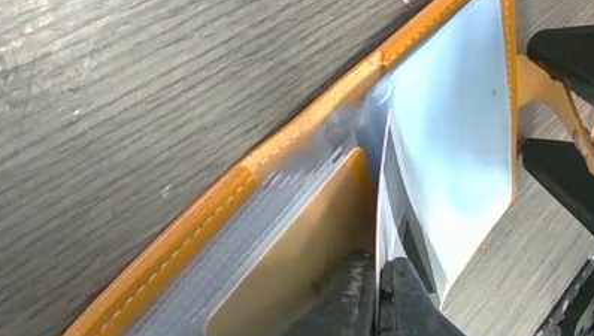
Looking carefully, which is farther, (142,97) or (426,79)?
(426,79)

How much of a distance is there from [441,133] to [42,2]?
10.9cm

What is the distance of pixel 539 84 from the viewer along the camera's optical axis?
0.21 m

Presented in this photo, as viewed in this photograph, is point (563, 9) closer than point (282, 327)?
No

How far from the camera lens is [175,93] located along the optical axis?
118mm

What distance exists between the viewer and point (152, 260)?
0.12 m

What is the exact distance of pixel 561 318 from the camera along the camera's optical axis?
0.35 meters

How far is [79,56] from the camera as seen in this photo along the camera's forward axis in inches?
4.08

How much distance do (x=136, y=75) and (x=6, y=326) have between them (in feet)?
0.15

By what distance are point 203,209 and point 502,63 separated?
0.11 m

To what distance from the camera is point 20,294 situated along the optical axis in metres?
0.11

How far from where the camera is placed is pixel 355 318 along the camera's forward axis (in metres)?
0.10

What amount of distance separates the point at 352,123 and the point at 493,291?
0.480 ft

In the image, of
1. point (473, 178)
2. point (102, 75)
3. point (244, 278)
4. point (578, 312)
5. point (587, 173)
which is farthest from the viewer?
point (578, 312)

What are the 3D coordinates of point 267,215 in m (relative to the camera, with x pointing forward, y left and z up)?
(0.138, 0.006, -0.010)

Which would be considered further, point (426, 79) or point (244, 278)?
point (426, 79)

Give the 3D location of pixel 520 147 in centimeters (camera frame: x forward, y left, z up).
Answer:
(23.7, -8.5, 0.8)

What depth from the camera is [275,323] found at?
5.69 inches

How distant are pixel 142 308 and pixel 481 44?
115 mm

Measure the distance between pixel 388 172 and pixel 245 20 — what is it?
2.22 inches

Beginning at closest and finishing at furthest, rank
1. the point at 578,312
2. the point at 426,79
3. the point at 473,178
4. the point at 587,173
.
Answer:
the point at 426,79 → the point at 473,178 → the point at 587,173 → the point at 578,312

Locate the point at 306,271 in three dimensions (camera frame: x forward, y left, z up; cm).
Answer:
(14.8, -0.3, -2.4)

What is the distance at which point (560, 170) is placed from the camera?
224 mm
